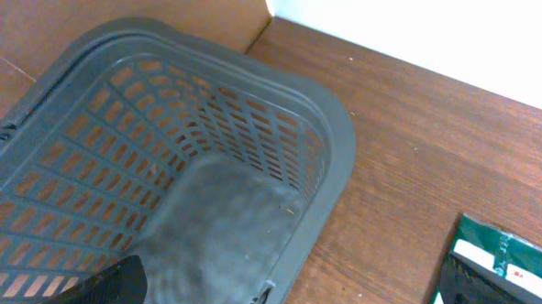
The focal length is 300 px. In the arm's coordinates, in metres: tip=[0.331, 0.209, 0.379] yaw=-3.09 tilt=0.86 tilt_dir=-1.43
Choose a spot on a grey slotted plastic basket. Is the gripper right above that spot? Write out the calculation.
Grey slotted plastic basket: at (178, 147)
Going straight down, the gripper lands at: (320, 287)
Error right in the image ≈ -0.220 m
Error up in the image ≈ 0.206 m
Image right, in the arm's axes = (cos(yaw), sin(yaw)) = (cos(-3.09), sin(-3.09)) = (-0.999, -0.052)
Image up, in the arm's axes = (-sin(yaw), cos(yaw)) = (0.052, -0.999)
Move = error right · image right + error up · image up = -0.220 · (-0.999, -0.052) + 0.206 · (0.052, -0.999) = (0.230, -0.194) m
Goal = tip + move = (0.331, 0.209) + (0.230, -0.194) = (0.561, 0.015) m
Distance to move = √(0.230² + (-0.194)²) = 0.301 m
Lined up (within 0.02 m)? 0.301 ≥ 0.02, so no
